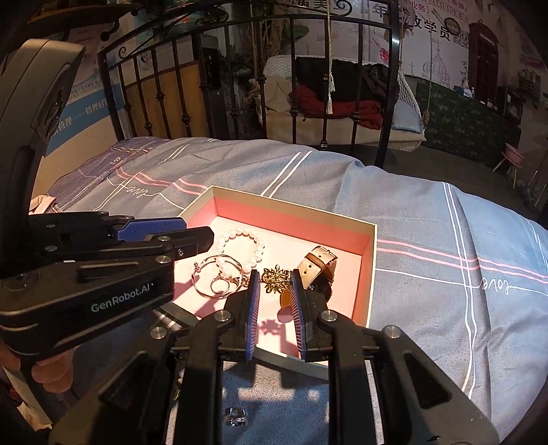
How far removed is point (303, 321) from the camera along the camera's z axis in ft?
0.247

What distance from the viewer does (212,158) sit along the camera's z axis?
1.287 ft

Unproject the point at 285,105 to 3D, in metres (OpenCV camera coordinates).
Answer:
(0.081, -0.764, 1.241)

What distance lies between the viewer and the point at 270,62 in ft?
4.221

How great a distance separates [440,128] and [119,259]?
2482 millimetres

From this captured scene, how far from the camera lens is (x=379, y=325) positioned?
157mm

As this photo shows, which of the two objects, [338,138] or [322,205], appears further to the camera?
[338,138]

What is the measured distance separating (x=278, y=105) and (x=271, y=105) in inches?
1.95

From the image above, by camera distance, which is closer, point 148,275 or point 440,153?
point 148,275

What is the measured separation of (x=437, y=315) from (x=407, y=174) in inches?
58.29

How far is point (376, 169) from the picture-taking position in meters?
0.361

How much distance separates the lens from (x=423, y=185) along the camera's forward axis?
312 mm

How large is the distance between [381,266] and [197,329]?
0.206 metres

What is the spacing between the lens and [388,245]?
22.8 cm

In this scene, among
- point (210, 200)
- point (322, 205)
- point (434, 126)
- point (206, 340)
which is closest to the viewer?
point (206, 340)

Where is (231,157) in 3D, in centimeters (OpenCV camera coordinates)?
(-7.9, -12.4, 39.0)

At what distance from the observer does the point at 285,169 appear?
1.130ft

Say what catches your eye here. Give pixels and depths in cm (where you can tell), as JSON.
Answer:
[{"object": "watch", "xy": [317, 265], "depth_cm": 15.2}, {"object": "gold filigree brooch", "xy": [276, 279], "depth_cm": 12.3}, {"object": "silver ring", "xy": [236, 417]}]
